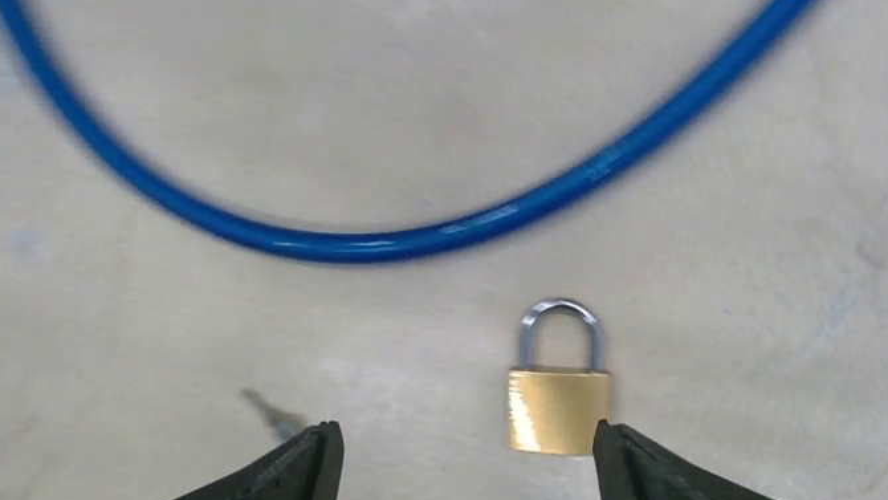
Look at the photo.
jaw tip to the brass padlock distance (millimeters): 74
